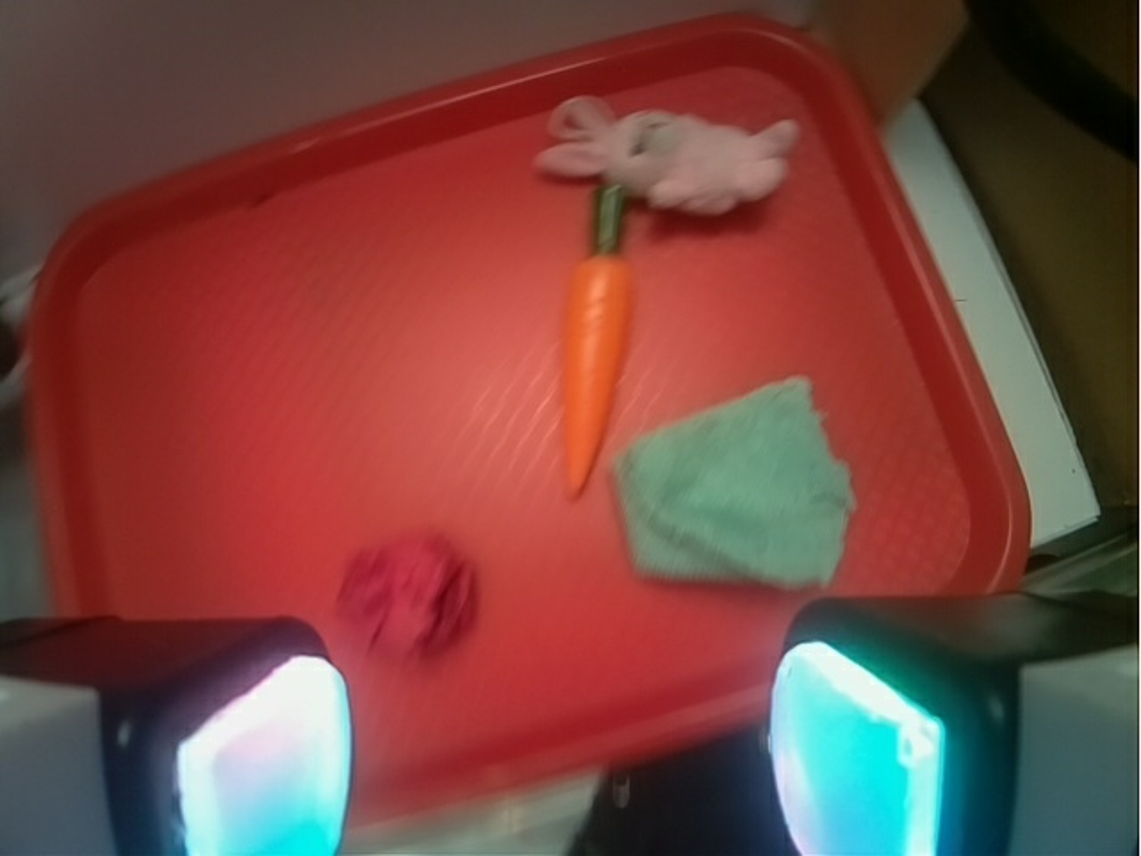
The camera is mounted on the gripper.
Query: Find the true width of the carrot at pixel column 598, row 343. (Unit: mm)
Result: 28mm
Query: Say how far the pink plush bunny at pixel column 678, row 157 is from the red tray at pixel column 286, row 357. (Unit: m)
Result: 0.194m
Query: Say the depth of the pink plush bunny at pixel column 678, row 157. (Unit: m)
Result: 0.244m
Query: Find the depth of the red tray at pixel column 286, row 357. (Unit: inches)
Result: 10.6in
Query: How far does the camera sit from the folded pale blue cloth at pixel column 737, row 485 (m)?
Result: 0.234m
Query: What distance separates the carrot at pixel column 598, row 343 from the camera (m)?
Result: 0.243m
